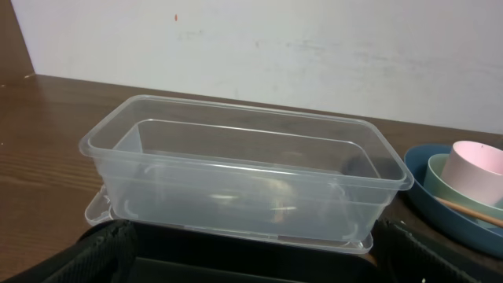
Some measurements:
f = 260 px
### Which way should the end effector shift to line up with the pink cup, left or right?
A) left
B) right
B

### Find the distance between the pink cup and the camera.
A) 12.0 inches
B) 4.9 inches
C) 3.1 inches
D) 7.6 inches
A

